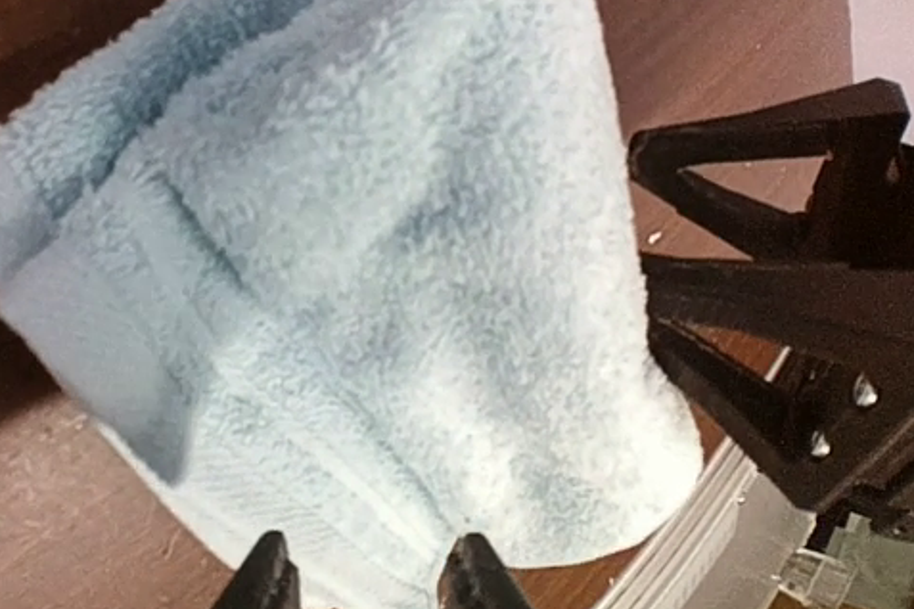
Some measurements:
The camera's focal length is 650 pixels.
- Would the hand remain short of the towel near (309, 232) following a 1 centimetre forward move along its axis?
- Yes
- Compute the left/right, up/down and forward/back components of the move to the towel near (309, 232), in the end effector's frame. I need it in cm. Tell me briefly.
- You'd move 1.0 centimetres left, 4.6 centimetres up and 2.5 centimetres forward.
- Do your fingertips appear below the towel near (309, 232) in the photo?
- Yes.
